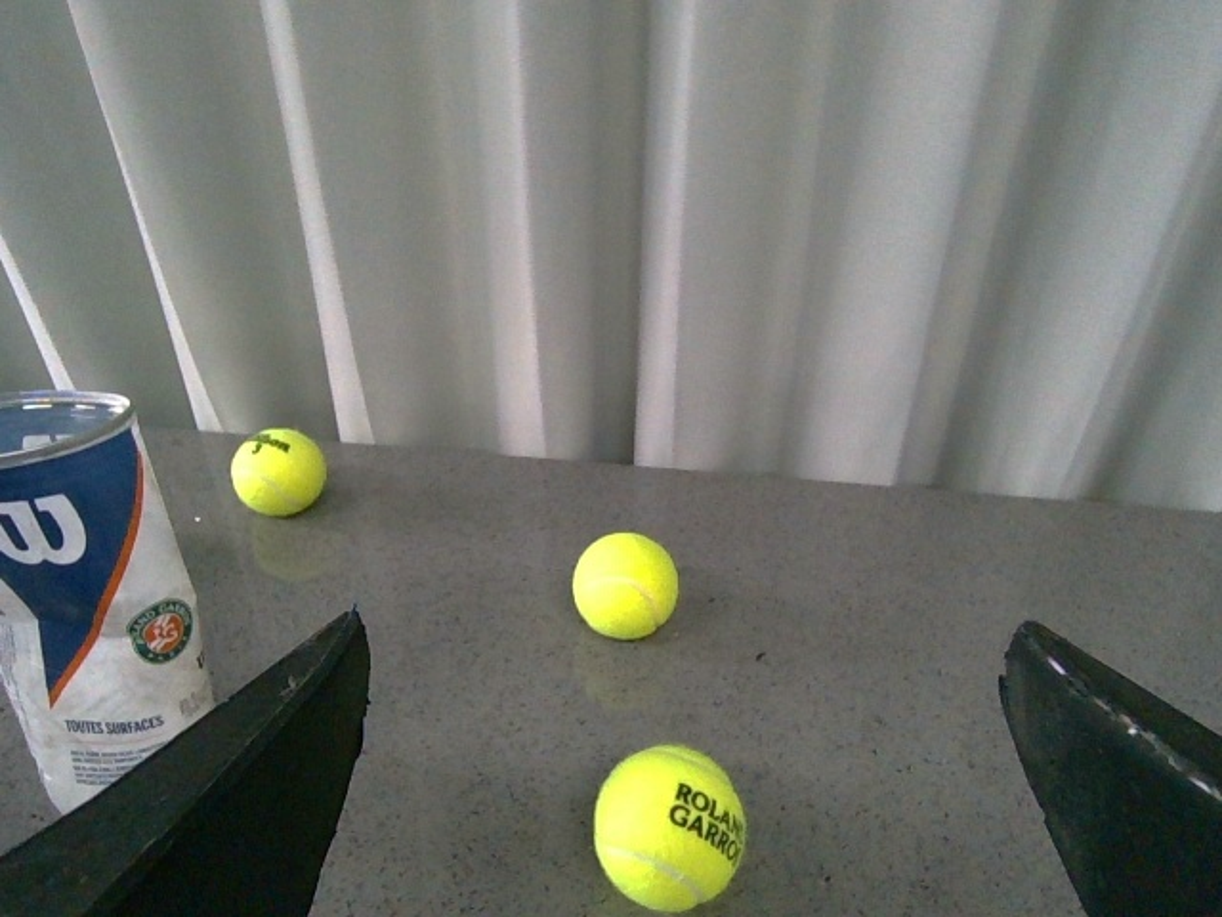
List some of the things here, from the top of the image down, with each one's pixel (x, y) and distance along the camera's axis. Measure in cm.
yellow tennis ball: [279, 470]; 57.5 cm
yellow tennis ball: [625, 585]; 46.0 cm
tennis ball can: [104, 665]; 29.8 cm
yellow tennis ball: [671, 824]; 30.4 cm

